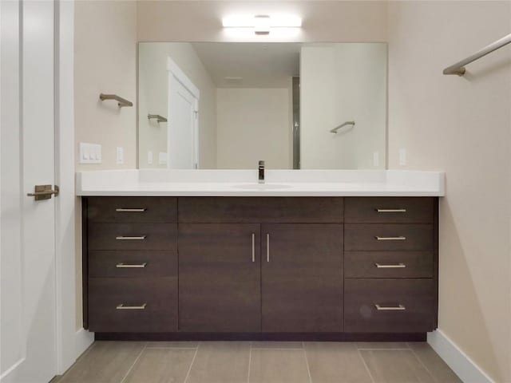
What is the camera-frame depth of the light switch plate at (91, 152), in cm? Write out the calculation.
Edge pixels: (78, 153), (101, 153)
Real size across the line of sight ≈ 11.5 cm
Size in the image = 101 - 78 = 23 px
Focal length ≈ 400 px
Distance from the camera = focal length · real size / size in the image = 400 · 11.5 / 23 = 200.0 cm
